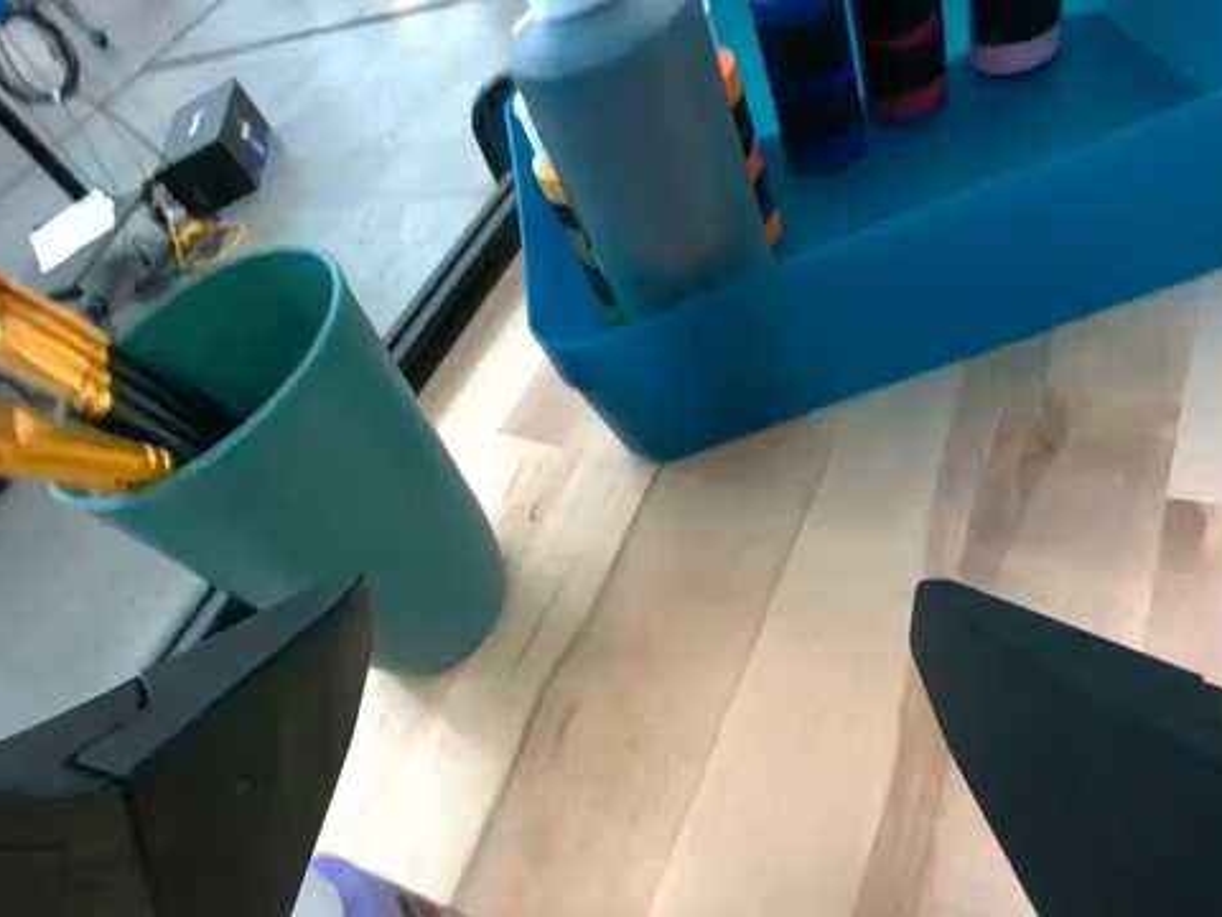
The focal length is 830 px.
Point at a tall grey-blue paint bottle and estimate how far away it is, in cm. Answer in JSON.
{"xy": [617, 75], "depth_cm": 18.8}
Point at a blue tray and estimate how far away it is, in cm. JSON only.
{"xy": [1113, 174], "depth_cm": 21.2}
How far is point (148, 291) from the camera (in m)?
2.640
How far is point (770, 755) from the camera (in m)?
0.212
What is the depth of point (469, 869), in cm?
22.4
